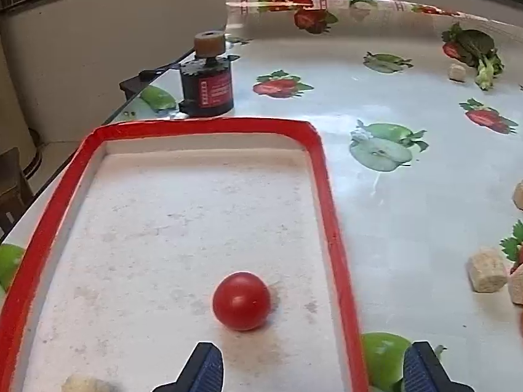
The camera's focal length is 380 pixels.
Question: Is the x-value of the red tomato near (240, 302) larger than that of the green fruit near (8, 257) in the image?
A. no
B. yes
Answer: B

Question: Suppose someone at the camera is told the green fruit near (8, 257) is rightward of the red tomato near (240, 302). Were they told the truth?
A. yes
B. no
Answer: B

